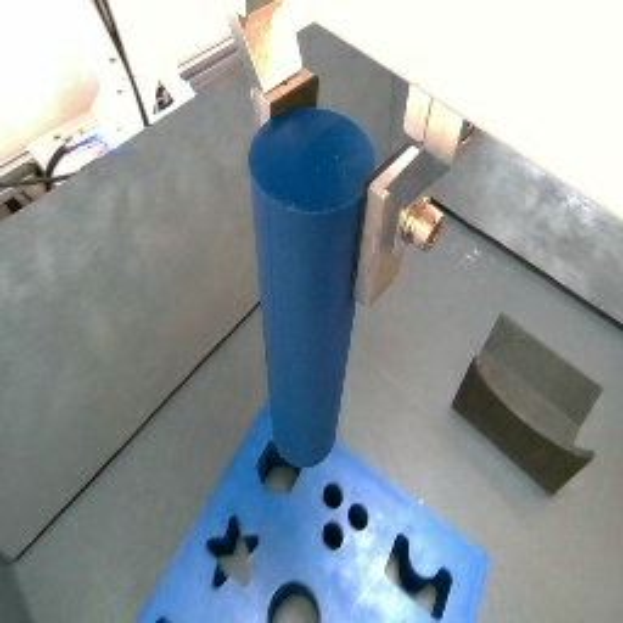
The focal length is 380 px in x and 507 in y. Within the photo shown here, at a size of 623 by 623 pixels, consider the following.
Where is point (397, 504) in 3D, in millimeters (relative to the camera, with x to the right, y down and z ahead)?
(85, 130, 345)

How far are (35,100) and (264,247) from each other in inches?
31.59

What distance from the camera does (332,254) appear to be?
0.125 metres

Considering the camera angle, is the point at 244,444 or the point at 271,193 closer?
the point at 271,193

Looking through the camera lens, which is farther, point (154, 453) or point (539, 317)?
point (539, 317)

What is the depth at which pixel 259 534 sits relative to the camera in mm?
334

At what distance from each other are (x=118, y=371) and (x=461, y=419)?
389 mm

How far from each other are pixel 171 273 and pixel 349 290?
352 millimetres

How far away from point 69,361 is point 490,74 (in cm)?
43.2

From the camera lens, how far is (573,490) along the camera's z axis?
15.70 inches

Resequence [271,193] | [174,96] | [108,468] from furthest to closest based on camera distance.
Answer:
[174,96]
[108,468]
[271,193]

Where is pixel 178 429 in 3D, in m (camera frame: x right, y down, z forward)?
(-0.143, 0.099, 0.435)

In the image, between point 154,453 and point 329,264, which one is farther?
point 154,453

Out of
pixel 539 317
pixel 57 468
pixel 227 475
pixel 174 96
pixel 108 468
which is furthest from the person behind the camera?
pixel 174 96

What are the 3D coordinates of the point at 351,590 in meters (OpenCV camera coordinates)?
(0.039, 0.171, 0.312)

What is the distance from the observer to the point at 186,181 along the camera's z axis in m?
0.458

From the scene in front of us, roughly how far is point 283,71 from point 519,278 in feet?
1.682

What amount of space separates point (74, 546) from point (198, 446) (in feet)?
0.449

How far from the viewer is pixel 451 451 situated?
42.0cm

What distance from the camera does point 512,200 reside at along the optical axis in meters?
0.551

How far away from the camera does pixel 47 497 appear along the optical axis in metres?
0.379

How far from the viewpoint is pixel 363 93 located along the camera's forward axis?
0.615m

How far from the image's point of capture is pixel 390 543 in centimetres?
32.9
